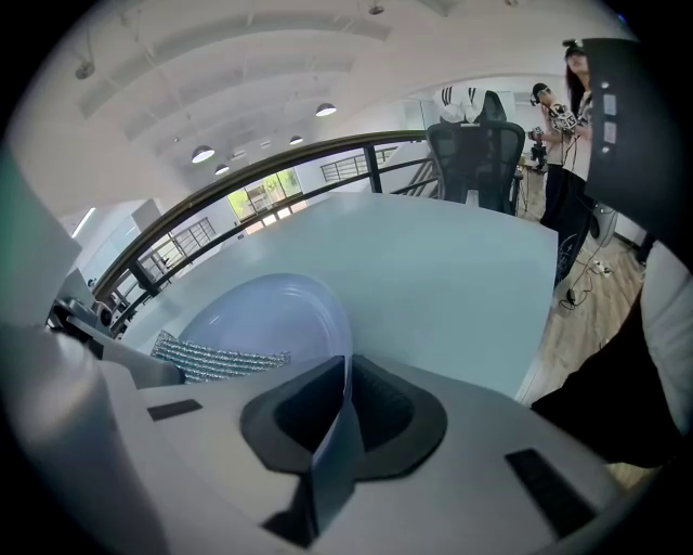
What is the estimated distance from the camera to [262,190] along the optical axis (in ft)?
18.466

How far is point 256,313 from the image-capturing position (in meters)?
0.198

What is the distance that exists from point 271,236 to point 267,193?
685.2 centimetres

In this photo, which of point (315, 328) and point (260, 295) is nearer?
point (315, 328)

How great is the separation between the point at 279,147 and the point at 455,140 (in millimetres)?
6790

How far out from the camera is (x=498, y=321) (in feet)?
0.424

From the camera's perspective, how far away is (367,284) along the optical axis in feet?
0.734

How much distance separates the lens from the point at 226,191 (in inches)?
22.60

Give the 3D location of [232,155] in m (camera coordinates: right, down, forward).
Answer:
(-3.949, -4.158, 4.094)

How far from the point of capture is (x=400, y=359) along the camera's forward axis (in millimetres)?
137

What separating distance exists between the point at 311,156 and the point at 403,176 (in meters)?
2.682

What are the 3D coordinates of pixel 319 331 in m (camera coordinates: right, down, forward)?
(-0.028, 0.053, 0.156)

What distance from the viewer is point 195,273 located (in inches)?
19.28

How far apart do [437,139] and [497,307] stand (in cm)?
102.1

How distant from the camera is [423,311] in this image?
0.550ft

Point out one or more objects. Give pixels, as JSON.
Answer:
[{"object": "scrubber", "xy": [216, 357]}]

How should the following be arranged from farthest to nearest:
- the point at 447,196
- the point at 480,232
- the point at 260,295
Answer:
the point at 447,196 > the point at 480,232 > the point at 260,295

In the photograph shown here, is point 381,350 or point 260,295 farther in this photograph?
point 260,295
